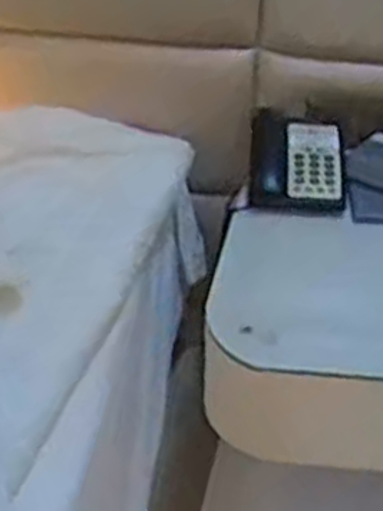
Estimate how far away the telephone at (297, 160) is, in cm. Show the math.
Opposite edges: (273, 109), (274, 209)
Physical span across the view ≈ 15.8 cm
Apparent span = √((274 − 273)² + (209 − 109)²) = 100 px
Focal length ≈ 920 px
Depth = focal length × physical span / apparent span = 920 × 15.8 / 100 = 145.4 cm
